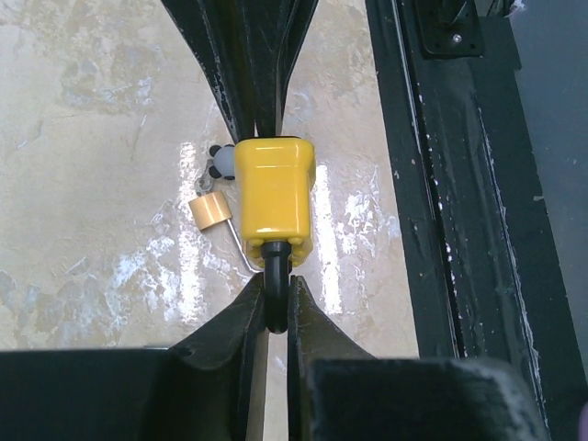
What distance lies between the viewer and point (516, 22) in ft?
1.296

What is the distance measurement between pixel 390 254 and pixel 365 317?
6.1 centimetres

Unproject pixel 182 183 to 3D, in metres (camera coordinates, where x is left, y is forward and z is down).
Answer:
(0.102, 0.310, -0.035)

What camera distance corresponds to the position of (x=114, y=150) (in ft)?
1.009

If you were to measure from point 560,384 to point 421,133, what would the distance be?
25.9 centimetres

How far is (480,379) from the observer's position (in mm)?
33

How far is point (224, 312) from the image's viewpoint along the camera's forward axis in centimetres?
10.1

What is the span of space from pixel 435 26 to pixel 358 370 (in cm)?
42.9

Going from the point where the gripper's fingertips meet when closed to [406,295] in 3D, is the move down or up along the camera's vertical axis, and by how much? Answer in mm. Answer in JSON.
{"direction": "down", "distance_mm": 39}

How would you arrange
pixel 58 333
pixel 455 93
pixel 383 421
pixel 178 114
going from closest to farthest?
pixel 383 421 < pixel 58 333 < pixel 178 114 < pixel 455 93

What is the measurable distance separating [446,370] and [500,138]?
1.278ft

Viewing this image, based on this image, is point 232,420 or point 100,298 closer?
point 232,420

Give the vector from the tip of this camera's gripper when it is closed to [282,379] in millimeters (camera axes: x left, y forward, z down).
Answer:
(6, 138, 101)

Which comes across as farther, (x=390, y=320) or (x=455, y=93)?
(x=455, y=93)

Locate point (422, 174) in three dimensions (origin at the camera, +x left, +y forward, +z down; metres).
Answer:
(-0.119, 0.349, -0.048)

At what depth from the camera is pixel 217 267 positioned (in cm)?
29.8

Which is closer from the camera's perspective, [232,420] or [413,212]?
[232,420]

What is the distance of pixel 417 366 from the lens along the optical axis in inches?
1.32

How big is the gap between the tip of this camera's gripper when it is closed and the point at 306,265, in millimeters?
163

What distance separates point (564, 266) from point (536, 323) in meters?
0.065

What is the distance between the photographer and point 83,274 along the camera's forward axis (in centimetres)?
28.2

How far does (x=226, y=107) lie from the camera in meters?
0.128

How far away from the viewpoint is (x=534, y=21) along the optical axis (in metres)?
0.398

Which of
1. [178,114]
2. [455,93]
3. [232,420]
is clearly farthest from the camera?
[455,93]

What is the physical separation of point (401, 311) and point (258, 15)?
0.272 meters

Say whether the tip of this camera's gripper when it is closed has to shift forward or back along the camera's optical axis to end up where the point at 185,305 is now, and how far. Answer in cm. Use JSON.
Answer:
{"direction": "forward", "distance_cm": 14.0}

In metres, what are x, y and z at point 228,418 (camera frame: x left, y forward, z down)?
(0.013, 0.065, 0.036)
